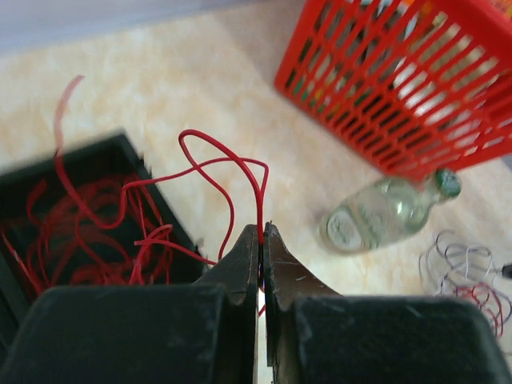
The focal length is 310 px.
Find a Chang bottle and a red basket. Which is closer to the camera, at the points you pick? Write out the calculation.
Chang bottle: at (388, 211), depth ≈ 28.5 cm
Red basket: at (406, 80), depth ≈ 33.1 cm
Compare the depths: 28.5 < 33.1
Closer: Chang bottle
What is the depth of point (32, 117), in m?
0.318
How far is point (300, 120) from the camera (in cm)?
45.3
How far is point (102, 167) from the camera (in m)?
0.274
